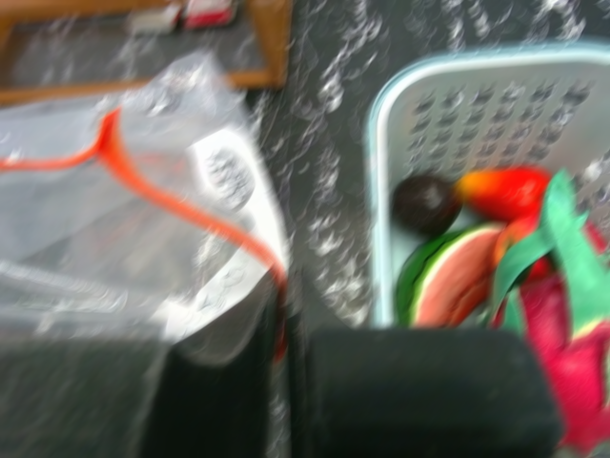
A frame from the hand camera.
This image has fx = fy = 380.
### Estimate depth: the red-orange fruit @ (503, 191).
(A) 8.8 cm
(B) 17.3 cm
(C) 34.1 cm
C

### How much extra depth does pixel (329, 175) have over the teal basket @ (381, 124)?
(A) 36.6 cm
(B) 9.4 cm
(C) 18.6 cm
C

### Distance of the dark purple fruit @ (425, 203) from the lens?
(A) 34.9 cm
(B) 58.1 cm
A

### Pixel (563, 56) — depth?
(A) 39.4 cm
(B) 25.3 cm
B

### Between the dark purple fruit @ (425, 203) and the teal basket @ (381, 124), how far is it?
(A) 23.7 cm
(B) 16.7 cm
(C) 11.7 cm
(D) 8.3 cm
C

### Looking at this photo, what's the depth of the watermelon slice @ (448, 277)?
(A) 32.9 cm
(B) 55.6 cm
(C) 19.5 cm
A

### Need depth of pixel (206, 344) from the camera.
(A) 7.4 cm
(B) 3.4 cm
A

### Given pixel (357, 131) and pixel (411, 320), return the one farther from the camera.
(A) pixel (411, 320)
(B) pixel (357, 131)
B

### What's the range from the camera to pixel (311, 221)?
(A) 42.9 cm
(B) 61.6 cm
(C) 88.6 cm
A

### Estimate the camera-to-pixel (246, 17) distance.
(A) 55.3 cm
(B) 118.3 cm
A

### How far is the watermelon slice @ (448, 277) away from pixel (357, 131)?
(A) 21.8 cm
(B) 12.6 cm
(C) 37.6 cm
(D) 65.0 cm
A

